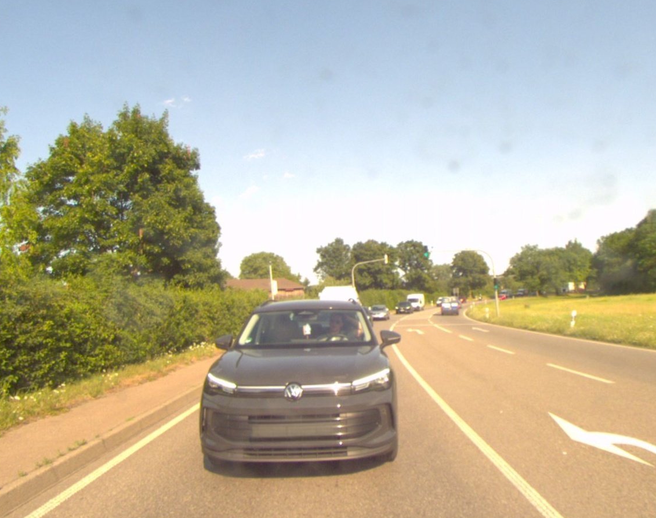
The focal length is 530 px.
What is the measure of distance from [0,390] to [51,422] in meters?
1.11

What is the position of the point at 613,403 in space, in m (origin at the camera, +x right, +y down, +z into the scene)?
(4.44, 2.26, 7.92)

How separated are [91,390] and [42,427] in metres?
2.88

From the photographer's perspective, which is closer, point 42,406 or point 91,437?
point 91,437

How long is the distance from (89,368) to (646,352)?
14411 mm

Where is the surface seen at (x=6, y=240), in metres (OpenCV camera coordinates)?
(-7.99, -0.39, 13.41)

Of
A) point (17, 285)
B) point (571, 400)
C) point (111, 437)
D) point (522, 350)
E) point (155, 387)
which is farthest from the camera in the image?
point (522, 350)

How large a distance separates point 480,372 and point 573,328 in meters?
12.6

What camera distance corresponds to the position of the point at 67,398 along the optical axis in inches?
335

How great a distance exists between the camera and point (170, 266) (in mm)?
24134

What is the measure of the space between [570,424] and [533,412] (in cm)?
89

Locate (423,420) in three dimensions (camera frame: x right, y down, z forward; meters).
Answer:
(1.35, 2.31, 7.29)

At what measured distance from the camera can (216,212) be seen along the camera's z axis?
110 ft

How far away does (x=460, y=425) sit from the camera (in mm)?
6924

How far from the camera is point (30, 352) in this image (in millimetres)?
8403

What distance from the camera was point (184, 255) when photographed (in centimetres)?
2229

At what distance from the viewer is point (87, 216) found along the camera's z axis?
21.3 metres

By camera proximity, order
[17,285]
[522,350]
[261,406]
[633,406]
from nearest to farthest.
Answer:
[261,406], [633,406], [17,285], [522,350]

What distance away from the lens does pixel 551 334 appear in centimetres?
2314

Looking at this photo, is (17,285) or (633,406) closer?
(633,406)

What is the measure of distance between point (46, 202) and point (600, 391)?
25.8 m

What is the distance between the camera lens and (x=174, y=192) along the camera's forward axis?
22.6 metres

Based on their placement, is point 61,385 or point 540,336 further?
point 540,336
